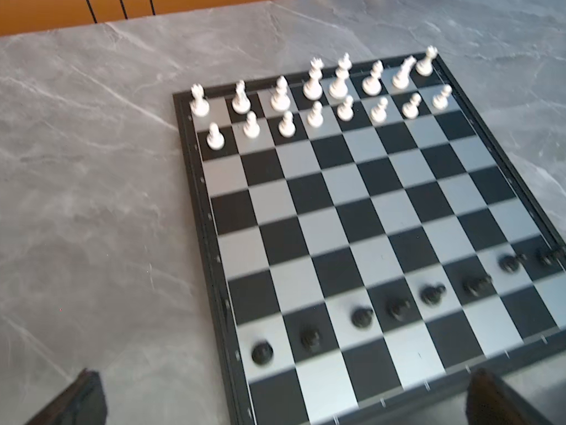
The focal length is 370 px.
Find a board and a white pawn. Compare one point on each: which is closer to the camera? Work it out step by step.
Board: at (358, 212), depth ≈ 33.6 cm
White pawn: at (424, 68), depth ≈ 42.8 cm
Comparison: 33.6 < 42.8
Answer: board
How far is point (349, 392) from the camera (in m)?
0.265
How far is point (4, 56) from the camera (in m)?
0.423
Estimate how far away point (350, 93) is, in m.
0.409
